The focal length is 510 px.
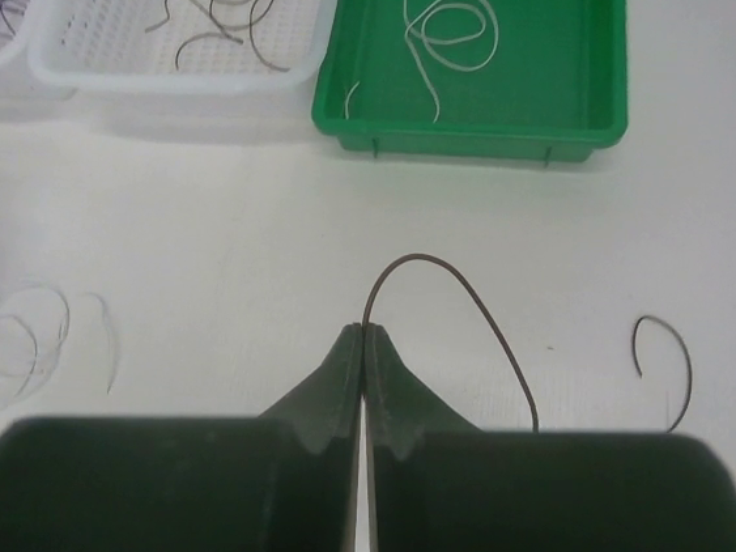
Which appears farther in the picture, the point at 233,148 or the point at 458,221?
the point at 233,148

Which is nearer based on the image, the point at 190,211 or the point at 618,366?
the point at 618,366

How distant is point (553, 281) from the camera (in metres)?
0.418

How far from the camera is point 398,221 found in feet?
1.483

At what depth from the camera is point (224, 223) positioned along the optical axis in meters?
0.476

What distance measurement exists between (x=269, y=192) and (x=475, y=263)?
20.0 centimetres

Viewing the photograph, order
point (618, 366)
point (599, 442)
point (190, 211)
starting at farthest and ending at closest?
point (190, 211), point (618, 366), point (599, 442)

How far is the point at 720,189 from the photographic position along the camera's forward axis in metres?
0.422

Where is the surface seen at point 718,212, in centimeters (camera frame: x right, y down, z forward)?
(28.8, -5.2, 41.7)

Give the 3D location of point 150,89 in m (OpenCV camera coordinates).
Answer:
(-0.173, -0.149, 0.404)

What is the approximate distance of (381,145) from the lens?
1.479ft

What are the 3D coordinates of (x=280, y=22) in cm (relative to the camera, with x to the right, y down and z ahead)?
(-9.1, -26.2, 52.5)

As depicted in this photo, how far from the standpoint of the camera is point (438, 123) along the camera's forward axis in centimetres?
40.5

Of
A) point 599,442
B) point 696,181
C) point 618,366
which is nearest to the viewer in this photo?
point 599,442

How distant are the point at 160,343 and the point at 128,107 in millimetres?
258

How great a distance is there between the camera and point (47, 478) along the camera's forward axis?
0.032m

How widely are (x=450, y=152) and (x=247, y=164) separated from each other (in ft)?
0.632

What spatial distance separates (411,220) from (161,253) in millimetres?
234

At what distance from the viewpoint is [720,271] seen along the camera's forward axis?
40.3 cm

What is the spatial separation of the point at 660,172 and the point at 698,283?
10.0cm

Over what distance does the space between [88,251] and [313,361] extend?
25.1cm

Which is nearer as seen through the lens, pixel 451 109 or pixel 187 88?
pixel 187 88

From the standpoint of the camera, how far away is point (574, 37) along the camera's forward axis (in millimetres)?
477
